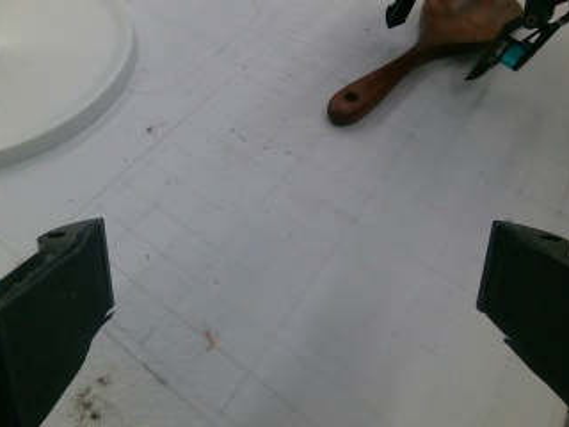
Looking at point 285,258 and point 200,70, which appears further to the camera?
point 200,70

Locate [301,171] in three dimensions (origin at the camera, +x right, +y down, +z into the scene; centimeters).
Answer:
(1.0, -2.5, 23.5)

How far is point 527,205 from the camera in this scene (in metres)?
0.239

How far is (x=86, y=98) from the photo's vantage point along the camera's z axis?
9.34 inches

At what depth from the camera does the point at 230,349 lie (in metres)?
0.177

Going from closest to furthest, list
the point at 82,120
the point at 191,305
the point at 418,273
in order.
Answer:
the point at 191,305 → the point at 418,273 → the point at 82,120

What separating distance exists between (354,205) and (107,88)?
0.175 meters

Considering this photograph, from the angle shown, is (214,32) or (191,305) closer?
(191,305)

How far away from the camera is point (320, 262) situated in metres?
0.205

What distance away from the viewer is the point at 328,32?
0.311 m

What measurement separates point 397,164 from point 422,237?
0.051 metres

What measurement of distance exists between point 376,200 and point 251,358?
11.4cm

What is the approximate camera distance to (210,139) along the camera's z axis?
241 mm

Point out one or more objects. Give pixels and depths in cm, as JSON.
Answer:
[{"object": "spoon", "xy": [404, 66], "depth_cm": 27.8}]

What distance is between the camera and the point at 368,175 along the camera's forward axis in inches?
9.40

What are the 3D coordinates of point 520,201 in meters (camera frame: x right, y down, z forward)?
(0.140, -0.007, 0.240)

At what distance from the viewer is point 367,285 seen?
20.1cm

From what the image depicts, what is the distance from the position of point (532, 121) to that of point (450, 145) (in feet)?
0.226
